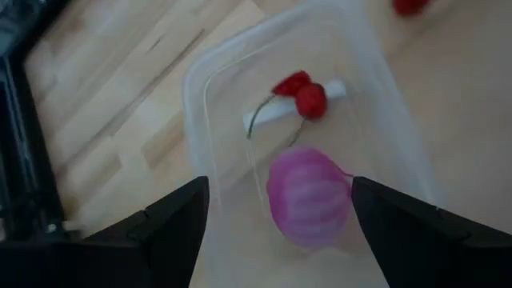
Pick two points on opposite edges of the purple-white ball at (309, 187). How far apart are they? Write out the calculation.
Actual size: about 5.5 cm
Endpoints: (309, 148), (309, 247)
Size in the image = 247 - 148 = 99 px
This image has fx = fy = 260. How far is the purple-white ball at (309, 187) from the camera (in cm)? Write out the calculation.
Distance from the camera = focal length * actual size / size in the image = 260 * 5.5 / 99 = 14.4 cm
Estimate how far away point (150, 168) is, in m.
0.248
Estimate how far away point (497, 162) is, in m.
0.143
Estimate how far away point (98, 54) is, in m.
0.319
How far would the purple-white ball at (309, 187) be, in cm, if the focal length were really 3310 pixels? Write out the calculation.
Distance from the camera = focal length * actual size / size in the image = 3310 * 5.5 / 99 = 183.9 cm
